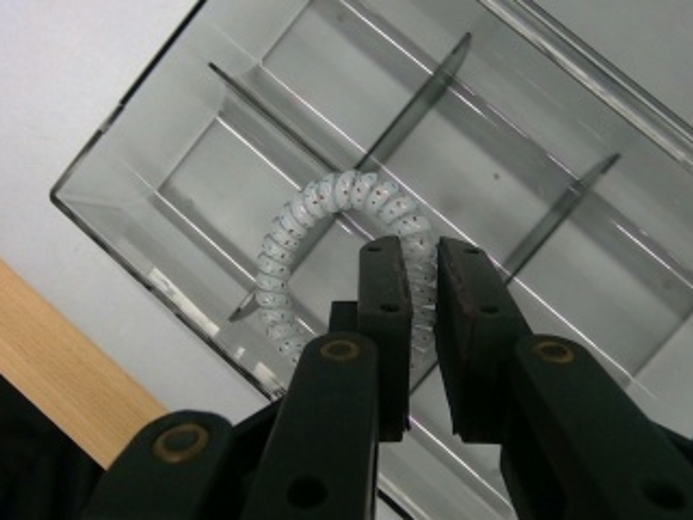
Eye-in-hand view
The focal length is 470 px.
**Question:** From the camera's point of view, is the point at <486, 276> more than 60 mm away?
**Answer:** Yes.

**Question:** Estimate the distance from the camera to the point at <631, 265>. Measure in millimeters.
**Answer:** 158 mm.

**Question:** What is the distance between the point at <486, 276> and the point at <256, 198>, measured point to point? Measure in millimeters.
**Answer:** 112 mm.

